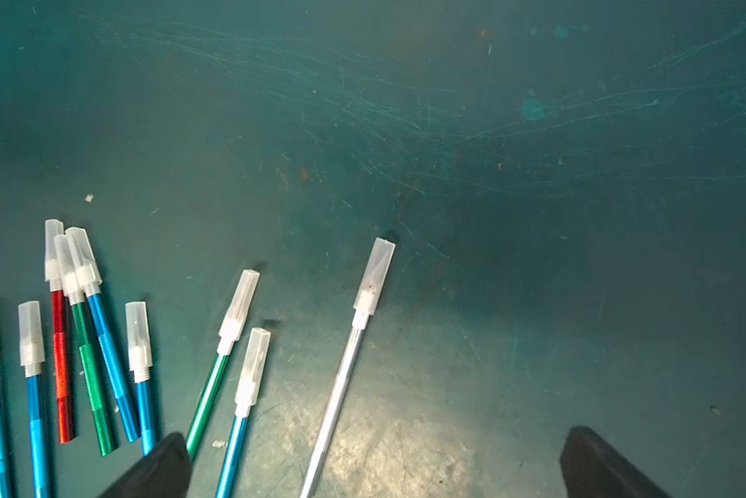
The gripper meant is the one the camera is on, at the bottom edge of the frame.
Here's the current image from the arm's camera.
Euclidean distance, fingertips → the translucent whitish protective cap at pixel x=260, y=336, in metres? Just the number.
0.150
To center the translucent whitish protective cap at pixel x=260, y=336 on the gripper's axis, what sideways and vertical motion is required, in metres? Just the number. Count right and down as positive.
[-0.066, 0.062]
